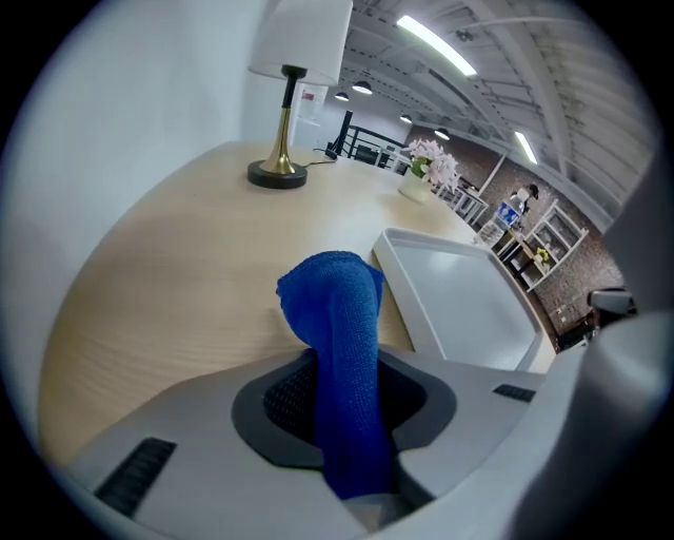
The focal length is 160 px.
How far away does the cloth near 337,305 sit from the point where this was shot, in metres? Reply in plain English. The cloth near 337,305 lies at roughly 0.094 m from the camera.
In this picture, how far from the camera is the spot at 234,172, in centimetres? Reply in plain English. Relative to the camera, the spot at 234,172 sits at a depth of 29.4 cm.
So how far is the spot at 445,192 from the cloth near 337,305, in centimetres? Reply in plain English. As the crow flies, the spot at 445,192 to the cloth near 337,305 is 496.7 cm.
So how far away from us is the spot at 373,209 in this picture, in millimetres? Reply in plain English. The camera sees the spot at 373,209 at a depth of 331 mm.
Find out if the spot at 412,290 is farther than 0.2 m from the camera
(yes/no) no
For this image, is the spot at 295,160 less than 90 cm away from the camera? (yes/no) yes
